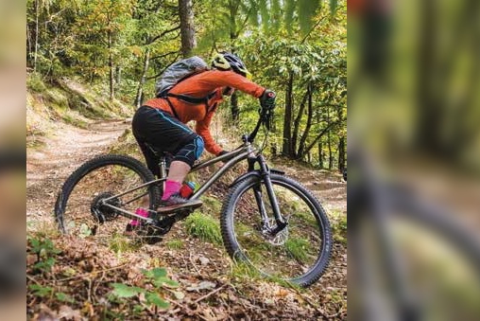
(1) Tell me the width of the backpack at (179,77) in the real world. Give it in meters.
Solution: ~0.300 meters
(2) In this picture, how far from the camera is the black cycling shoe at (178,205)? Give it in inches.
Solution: ~140.2 inches
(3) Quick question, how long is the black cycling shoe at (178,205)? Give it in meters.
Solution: ~0.299 meters
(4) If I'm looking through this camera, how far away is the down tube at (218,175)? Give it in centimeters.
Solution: ~367.5 centimeters
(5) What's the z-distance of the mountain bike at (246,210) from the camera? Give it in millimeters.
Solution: ~3722 millimeters
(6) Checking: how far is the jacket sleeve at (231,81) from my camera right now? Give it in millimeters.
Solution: ~3344 millimeters
